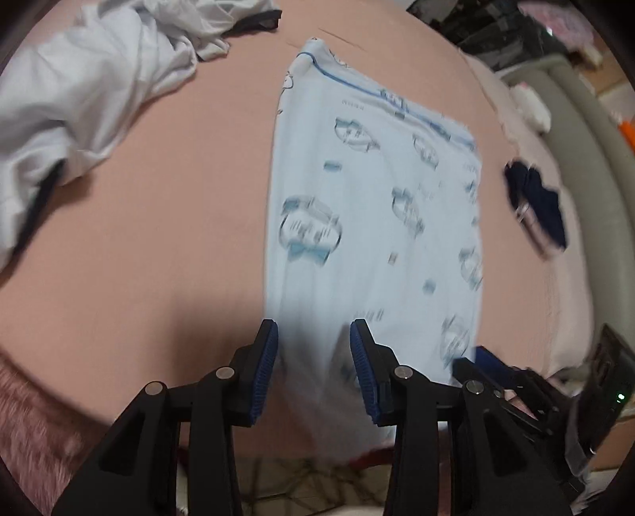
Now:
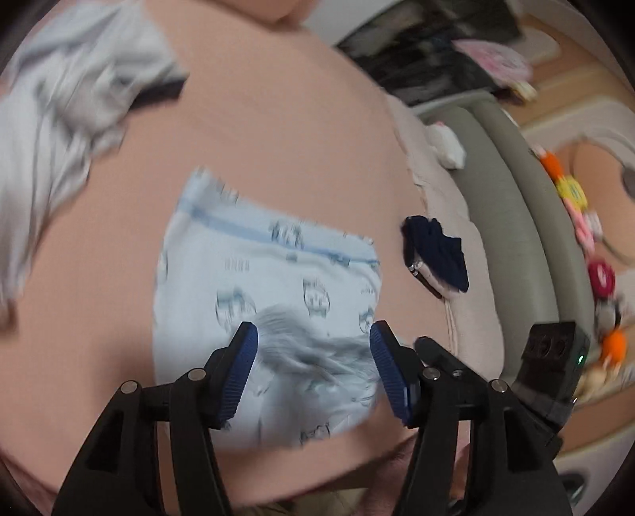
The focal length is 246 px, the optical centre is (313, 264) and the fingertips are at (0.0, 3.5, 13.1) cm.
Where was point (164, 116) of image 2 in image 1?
[264, 39]
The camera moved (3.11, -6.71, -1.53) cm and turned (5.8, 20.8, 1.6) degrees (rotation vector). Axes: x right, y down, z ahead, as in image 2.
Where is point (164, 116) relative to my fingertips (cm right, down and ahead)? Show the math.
In image 1: (264, 39)
Lens distortion: too large to triangulate
Depth ~ 17.7 cm
Right of the camera ~ -14.7 cm
Down from the camera ~ -14.6 cm
From the fingertips = (right, down, depth) - fingertips = (-14.7, -14.6, 17.7) - (0.0, 3.5, 13.1) = (-14.7, -18.1, 4.6) cm
Between the fingers? no
